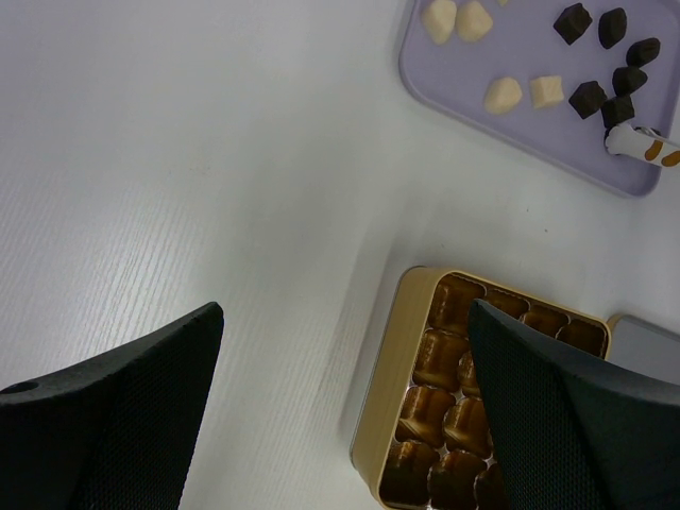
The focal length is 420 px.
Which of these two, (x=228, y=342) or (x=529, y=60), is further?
(x=529, y=60)

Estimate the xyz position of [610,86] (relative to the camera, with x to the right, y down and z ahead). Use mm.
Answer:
(270, -173, 420)

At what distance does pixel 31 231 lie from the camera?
0.272m

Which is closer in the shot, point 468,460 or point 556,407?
point 556,407

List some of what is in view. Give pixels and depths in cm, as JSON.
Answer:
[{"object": "tin", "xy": [409, 362], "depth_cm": 30.2}, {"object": "tray", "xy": [457, 101], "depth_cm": 36.6}]

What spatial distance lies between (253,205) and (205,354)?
197mm

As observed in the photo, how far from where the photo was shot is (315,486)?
33.5cm

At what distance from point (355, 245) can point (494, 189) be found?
0.145 metres

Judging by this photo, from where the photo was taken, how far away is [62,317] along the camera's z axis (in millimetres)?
278

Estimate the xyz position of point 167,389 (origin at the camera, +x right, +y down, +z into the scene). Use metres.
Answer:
(-0.045, 0.034, 0.105)

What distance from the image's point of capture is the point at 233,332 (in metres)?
0.313

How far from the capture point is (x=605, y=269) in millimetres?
425

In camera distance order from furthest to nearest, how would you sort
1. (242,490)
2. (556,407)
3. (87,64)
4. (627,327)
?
(627,327)
(242,490)
(87,64)
(556,407)

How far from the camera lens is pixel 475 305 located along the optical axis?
0.468 ft

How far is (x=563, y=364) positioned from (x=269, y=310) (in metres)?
0.256

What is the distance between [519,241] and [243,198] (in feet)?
0.832

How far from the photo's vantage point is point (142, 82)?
0.291 m

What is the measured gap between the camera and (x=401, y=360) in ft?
1.025
